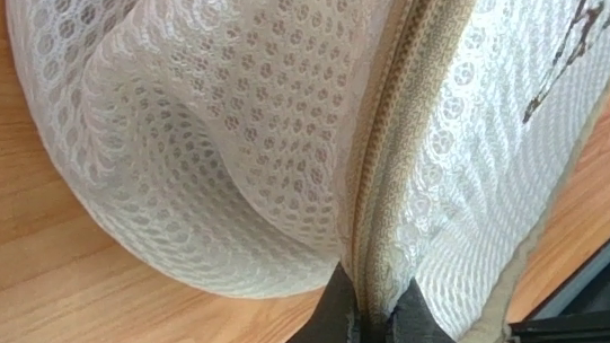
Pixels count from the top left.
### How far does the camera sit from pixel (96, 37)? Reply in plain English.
The z-distance from the camera to pixel (96, 37) is 15.3 cm.

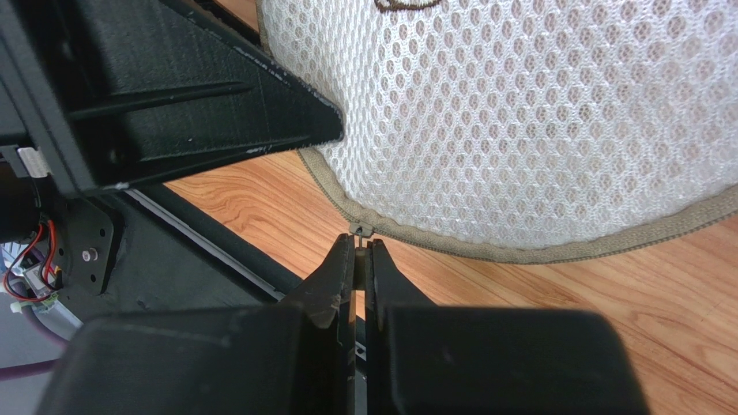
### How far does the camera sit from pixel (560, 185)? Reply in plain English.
The z-distance from the camera to pixel (560, 185) is 11.4 cm.

